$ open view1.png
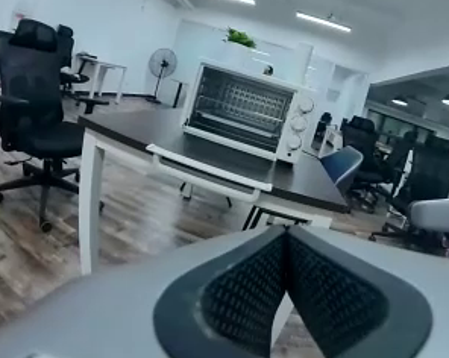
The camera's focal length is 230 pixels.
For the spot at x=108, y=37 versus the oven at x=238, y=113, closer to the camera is the oven at x=238, y=113.
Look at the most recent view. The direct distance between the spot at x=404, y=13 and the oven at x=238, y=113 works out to 527 cm.
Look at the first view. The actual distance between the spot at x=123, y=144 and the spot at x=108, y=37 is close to 442 cm.
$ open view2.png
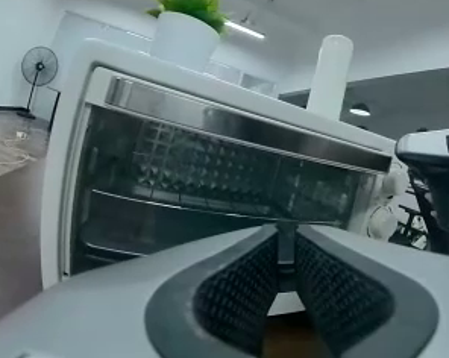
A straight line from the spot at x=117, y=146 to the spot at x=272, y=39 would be 556 cm long.
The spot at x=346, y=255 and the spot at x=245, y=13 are 527 cm apart.
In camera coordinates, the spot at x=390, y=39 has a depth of 213 cm.
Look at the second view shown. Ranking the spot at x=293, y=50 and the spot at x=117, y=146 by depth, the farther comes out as the spot at x=293, y=50.
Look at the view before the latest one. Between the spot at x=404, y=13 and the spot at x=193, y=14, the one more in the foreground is the spot at x=404, y=13.
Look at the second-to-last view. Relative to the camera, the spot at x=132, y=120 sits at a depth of 75 cm.
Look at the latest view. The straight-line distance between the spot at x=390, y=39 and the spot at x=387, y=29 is 20 cm.
